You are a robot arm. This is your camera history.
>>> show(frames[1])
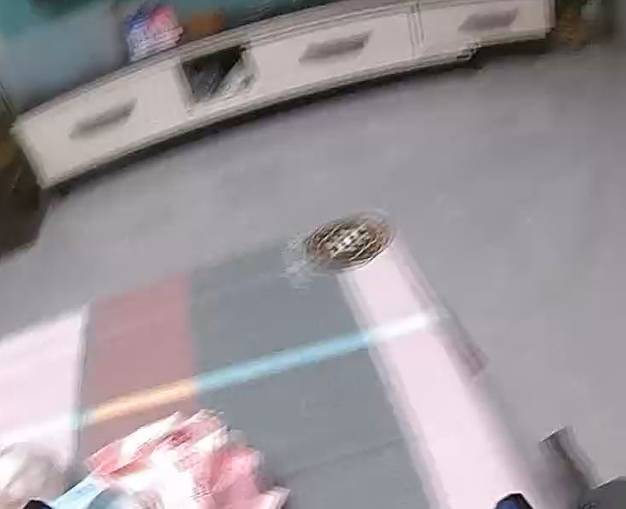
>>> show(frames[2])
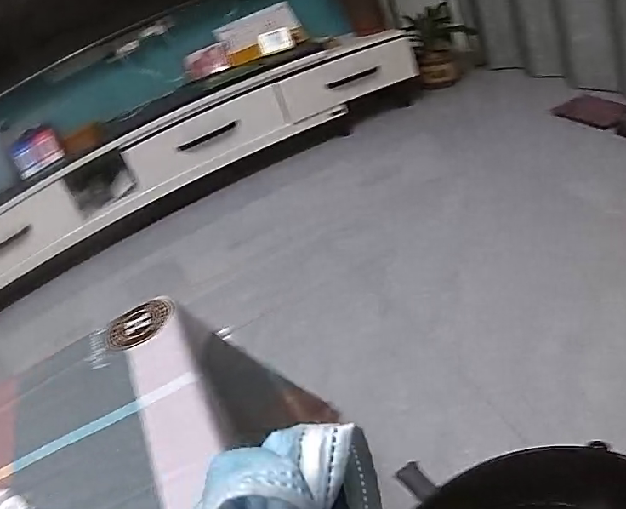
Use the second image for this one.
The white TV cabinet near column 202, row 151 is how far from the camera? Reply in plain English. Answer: Around 187cm.
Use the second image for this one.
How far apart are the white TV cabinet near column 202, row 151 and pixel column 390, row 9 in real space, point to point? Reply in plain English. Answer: Roughly 112cm.
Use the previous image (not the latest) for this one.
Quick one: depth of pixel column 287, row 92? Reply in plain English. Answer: Roughly 181cm.
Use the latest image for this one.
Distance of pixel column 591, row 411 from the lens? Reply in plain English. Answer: Approximately 75cm.
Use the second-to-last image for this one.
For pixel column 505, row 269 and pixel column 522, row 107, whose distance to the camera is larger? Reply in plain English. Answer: Pixel column 522, row 107 sits farther back.
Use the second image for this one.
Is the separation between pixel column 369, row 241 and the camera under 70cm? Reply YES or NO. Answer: NO
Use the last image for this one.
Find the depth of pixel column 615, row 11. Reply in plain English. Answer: Looks like 160cm.
